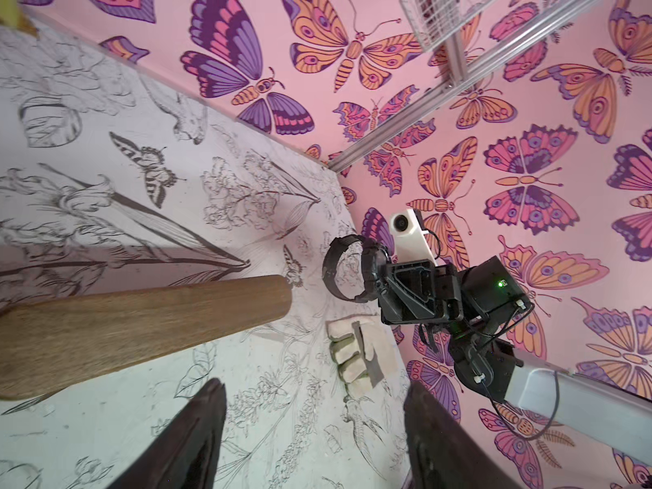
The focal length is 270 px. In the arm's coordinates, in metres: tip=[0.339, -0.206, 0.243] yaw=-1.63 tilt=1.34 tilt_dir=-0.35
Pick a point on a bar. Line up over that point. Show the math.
Bar: at (129, 334)
Going straight down, the gripper lands at: (79, 454)
Offset right in the picture ≈ -0.023 m, ignoring height (the point only appears right of the landing spot because of the viewpoint)
Offset up in the picture ≈ 0.057 m
Picture right, in the arm's axes = (cos(yaw), sin(yaw)) = (cos(-1.63), sin(-1.63)) = (-0.059, -0.998)
Picture up, in the arm's axes = (-sin(yaw), cos(yaw)) = (0.998, -0.059)
Move = offset right · picture right + offset up · picture up = -0.023 · (-0.059, -0.998) + 0.057 · (0.998, -0.059) = (0.058, 0.020) m
New position = tip + move = (0.339, -0.206) + (0.058, 0.020) = (0.397, -0.186) m
Distance to move = √(0.058² + 0.020²) = 0.061 m
Lined up to begin with (within 0.02 m)? 0.061 ≥ 0.02, so no
